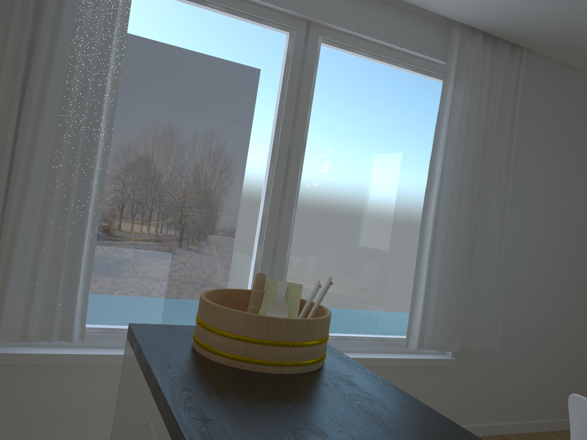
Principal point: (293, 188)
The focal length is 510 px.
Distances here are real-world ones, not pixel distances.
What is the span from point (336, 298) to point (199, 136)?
1.29m

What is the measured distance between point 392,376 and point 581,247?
191 centimetres

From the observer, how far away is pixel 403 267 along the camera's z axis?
3.33 metres

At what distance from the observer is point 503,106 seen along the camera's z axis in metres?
3.47

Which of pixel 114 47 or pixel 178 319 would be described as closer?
pixel 114 47

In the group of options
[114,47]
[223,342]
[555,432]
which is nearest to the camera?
[223,342]

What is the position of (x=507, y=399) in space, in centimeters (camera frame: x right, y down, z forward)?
(153, 151, 363)

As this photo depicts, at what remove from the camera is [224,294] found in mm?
1559

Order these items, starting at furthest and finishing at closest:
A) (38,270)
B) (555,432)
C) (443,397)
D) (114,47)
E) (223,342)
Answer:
1. (555,432)
2. (443,397)
3. (114,47)
4. (38,270)
5. (223,342)

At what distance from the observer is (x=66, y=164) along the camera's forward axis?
2.30 metres

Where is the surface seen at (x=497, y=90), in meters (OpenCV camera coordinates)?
(1.39, -0.66, 3.44)

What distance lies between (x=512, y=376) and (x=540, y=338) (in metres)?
0.37

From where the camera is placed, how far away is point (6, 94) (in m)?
2.21

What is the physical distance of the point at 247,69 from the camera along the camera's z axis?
285cm

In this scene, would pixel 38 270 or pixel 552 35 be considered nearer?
pixel 38 270

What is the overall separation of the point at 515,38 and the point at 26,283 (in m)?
3.21

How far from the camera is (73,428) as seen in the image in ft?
7.93

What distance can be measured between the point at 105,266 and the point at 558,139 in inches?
128

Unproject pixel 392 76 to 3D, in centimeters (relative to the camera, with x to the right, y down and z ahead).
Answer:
(64, -72, 326)

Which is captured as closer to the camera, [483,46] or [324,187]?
[324,187]

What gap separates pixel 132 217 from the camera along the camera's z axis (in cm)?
260

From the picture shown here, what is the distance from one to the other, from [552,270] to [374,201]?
162cm

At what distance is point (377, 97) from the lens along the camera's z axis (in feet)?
10.6
